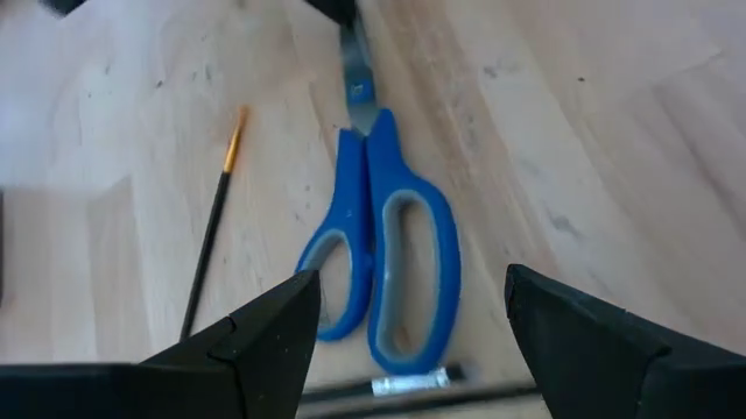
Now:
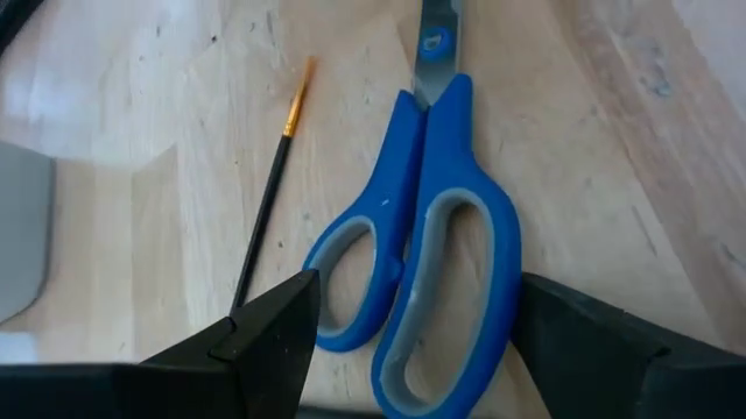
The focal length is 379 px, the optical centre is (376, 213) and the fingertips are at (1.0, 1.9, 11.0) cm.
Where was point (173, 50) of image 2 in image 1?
[121, 90]
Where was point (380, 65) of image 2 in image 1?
[298, 117]
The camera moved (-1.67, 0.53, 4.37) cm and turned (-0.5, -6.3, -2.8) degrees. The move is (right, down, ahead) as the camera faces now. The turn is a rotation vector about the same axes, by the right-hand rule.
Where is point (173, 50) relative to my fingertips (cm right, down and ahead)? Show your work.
Match in image 1: (121, 90)
Lens distortion: small
Without the rotation = (121, 90) rotated by (0.5, 6.3, 2.8) degrees = (183, 84)
Parallax in y = 84 - 50 = 34 px
Pixels from centre = 84 - 213 = -129 px
Depth = (focal length * move down - pixels from centre * move ahead) / parallax = (379 * 0.53 - (-129) * 4.37) / 34 = (200.87 - (-563.73)) / 34 = 764.6 / 34 = 22.5 cm
Right of the camera: about -12.2 cm
Down from the camera: about -9.8 cm
Offset = (right, down, depth) - fingertips = (-12.2, -9.8, 22.5) - (1.0, 1.9, 11.0) = (-13.2, -11.7, 11.5) cm
Would the fingertips close on that exact spot? no
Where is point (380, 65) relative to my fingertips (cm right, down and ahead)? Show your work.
Match in image 1: (298, 117)
Lens distortion: small
Without the rotation = (298, 117) rotated by (0.5, 6.3, 2.8) degrees = (345, 112)
Parallax in y = 112 - 65 = 47 px
Pixels from centre = 112 - 213 = -101 px
Depth = (focal length * move down - pixels from centre * move ahead) / parallax = (379 * 0.53 - (-101) * 4.37) / 47 = (200.87 - (-441.37)) / 47 = 642.24 / 47 = 13.7 cm
Right of the camera = (x - centre x) * depth / focal length = (380 - 376) * 13.7 / 379 = 0.1 cm
Down from the camera = (y - centre y) * depth / focal length = (65 - 213) * 13.7 / 379 = -5.3 cm
Offset = (right, down, depth) - fingertips = (0.1, -5.3, 13.7) - (1.0, 1.9, 11.0) = (-0.9, -7.2, 2.7) cm
Would the fingertips close on that exact spot? no
